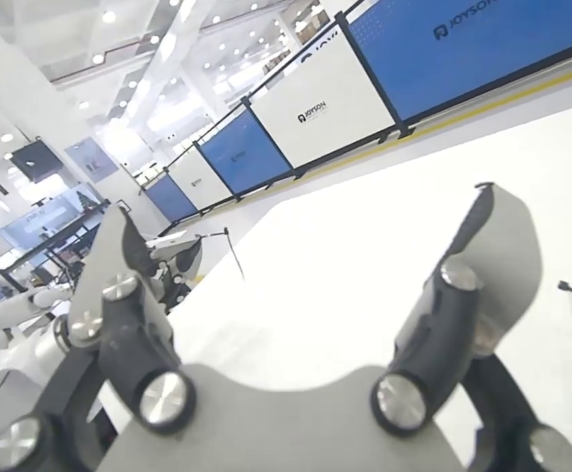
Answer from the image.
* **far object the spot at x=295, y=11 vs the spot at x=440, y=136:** the spot at x=295, y=11
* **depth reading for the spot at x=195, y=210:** 4.90 metres
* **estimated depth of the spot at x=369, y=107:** 2.53 metres
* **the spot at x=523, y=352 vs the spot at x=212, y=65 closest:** the spot at x=523, y=352
